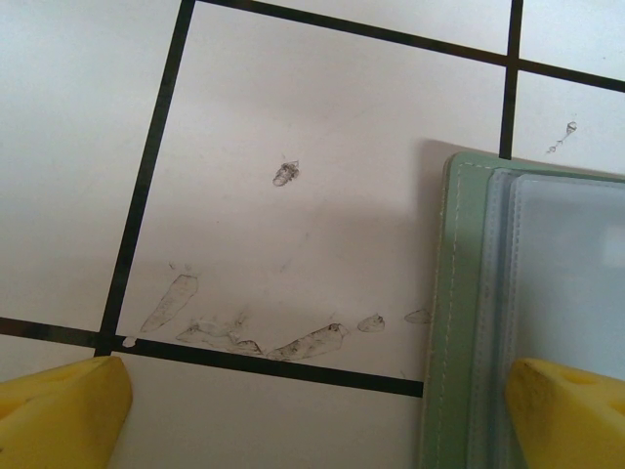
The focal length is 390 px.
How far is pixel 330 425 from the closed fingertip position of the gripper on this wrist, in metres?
0.015

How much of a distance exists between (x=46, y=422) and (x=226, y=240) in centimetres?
5.3

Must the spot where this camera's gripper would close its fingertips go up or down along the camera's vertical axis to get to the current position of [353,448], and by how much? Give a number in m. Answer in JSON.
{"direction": "down", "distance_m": 0.020}

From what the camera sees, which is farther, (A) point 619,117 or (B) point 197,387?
(A) point 619,117

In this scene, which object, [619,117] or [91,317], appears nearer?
[91,317]

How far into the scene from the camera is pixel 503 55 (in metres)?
0.119

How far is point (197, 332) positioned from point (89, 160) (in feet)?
0.178

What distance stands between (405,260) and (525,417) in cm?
4.6

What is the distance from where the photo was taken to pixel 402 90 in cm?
11.4

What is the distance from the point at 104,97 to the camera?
105 millimetres

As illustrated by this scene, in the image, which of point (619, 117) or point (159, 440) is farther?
point (619, 117)

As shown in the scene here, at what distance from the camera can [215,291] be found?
0.100 meters

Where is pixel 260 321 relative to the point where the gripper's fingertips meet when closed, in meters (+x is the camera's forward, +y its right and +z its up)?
(0.006, -0.014, 0.012)

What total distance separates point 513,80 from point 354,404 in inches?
4.19

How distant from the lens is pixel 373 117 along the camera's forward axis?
0.367 feet

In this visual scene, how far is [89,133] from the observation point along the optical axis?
10.3 centimetres

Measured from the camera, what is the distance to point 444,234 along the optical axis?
10.0cm

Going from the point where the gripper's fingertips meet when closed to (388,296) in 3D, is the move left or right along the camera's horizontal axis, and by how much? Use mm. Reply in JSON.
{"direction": "right", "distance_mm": 19}

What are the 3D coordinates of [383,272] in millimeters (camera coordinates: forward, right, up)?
(105, 20, -10)

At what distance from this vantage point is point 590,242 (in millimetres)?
103

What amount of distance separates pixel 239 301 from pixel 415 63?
8.7 centimetres

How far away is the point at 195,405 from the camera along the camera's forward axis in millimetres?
96

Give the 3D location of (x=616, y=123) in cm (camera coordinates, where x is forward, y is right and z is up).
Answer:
(11.9, 9.5, 3.5)

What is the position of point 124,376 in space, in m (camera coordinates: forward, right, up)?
(0.093, -0.045, -0.034)

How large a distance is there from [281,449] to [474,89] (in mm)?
115
